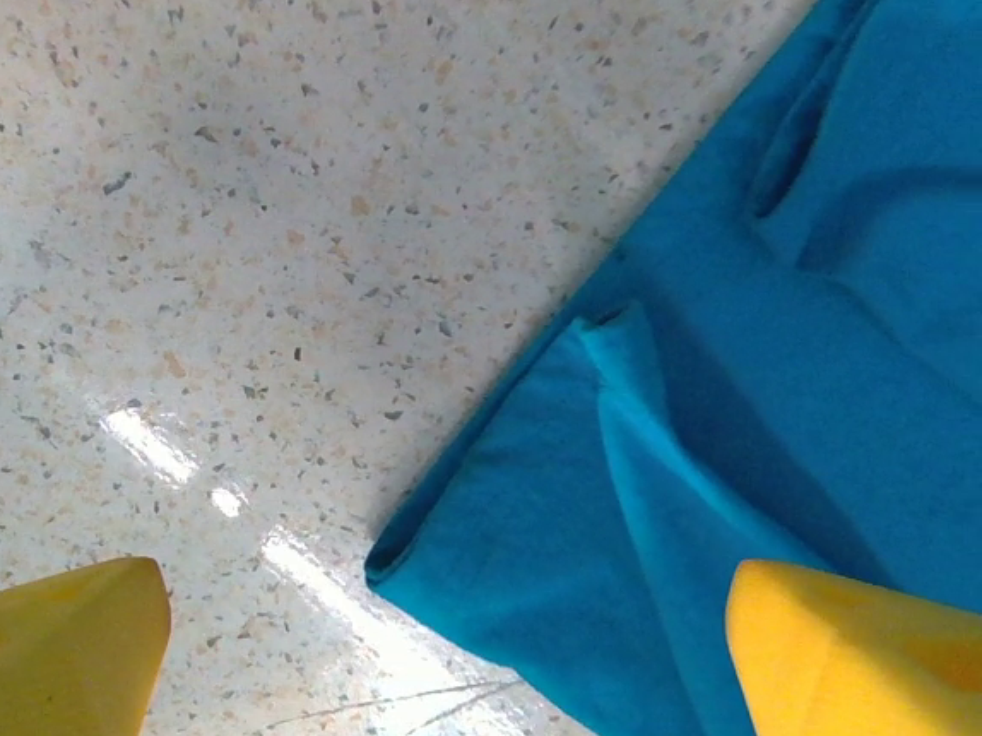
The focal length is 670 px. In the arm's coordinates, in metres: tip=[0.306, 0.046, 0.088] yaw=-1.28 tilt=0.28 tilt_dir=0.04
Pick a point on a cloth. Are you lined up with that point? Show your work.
Cloth: at (755, 387)
Spot straight below the gripper: (424, 422)
Gap right in the image ≈ 0.085 m
Gap up in the image ≈ 0.009 m
Image right, in the arm's axes = (cos(yaw), sin(yaw)) = (cos(-1.28), sin(-1.28)) = (0.287, -0.958)
Image up, in the arm's axes = (-sin(yaw), cos(yaw)) = (0.958, 0.287)
Move = gap right * image right + gap up * image up = 0.085 * (0.287, -0.958) + 0.009 * (0.958, 0.287) = (0.033, -0.079) m
Goal = tip + move = (0.306, 0.046) + (0.033, -0.079) = (0.339, -0.033) m
Distance to move = sqrt(0.033^2 + (-0.079)^2) = 0.086 m
Lined up (within 0.02 m)? 0.086 >= 0.02, so no
